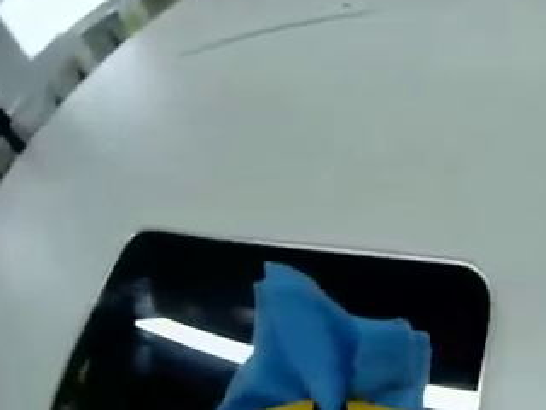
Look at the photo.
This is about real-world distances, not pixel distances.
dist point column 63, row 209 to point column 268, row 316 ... 319 mm
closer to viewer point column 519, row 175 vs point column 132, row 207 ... Point column 519, row 175
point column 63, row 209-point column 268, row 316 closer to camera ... Point column 268, row 316
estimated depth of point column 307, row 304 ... 125 mm
